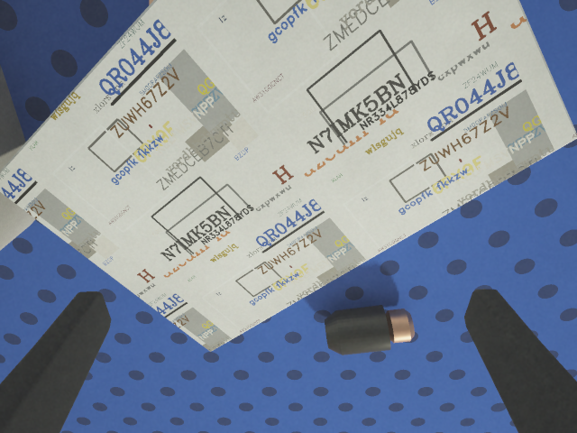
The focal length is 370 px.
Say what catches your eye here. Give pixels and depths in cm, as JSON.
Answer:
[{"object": "plug", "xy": [367, 329], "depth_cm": 19.5}, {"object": "box", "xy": [282, 144], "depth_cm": 13.2}]

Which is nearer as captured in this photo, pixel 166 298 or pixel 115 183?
pixel 115 183

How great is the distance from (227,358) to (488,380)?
0.568 ft

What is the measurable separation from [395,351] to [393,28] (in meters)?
0.19

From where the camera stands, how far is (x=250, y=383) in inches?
9.93

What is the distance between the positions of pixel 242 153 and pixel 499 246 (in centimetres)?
14.4

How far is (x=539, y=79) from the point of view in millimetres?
119

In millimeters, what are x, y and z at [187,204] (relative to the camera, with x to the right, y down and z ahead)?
(-40, -5, 145)

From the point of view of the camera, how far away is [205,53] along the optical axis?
11.7 centimetres

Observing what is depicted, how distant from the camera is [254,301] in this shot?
17.0 centimetres

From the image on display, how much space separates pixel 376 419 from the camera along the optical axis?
0.27 m

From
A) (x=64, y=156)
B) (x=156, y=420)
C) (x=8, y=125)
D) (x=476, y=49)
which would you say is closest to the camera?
(x=476, y=49)

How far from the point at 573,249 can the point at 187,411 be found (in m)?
0.27

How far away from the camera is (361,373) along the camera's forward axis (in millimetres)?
244

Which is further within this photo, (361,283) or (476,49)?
(361,283)

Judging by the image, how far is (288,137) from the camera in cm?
13.1

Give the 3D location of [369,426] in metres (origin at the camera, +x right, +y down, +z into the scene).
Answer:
(0.060, 0.156, 0.274)

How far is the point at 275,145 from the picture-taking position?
0.13 metres
